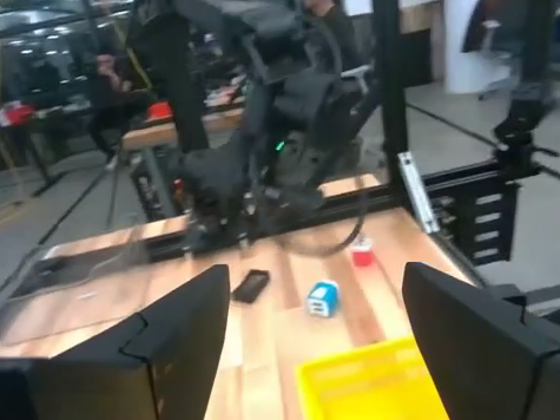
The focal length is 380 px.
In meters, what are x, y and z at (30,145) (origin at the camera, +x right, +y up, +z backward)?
(-2.988, 0.768, -4.588)

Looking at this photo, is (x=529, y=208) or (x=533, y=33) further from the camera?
(x=529, y=208)

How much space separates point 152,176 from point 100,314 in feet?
5.316

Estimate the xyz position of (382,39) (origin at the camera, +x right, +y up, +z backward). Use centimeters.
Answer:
(16.7, 27.7, -61.7)

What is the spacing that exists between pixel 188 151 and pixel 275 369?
375 millimetres

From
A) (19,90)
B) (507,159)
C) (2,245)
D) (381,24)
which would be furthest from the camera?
(19,90)

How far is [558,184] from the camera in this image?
7.955 feet

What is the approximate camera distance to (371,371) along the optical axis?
0.382 m

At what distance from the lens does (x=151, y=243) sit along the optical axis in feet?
2.564

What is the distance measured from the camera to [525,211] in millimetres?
2231

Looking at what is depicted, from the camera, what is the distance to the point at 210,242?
730mm

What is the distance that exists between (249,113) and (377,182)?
47.7 cm

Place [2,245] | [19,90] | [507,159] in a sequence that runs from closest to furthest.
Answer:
1. [507,159]
2. [2,245]
3. [19,90]

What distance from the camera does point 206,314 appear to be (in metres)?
0.083

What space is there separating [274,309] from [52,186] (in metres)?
4.983

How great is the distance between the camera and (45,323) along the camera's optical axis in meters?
0.593

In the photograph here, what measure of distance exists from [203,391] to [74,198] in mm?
4603

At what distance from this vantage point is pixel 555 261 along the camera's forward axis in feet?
5.928

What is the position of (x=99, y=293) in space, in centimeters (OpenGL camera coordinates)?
(-27.6, -12.8, -58.6)

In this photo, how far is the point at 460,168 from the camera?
2.613 feet

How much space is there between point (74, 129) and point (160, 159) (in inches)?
119.93

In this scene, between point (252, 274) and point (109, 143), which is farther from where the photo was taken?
point (109, 143)

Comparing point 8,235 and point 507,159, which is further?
point 8,235
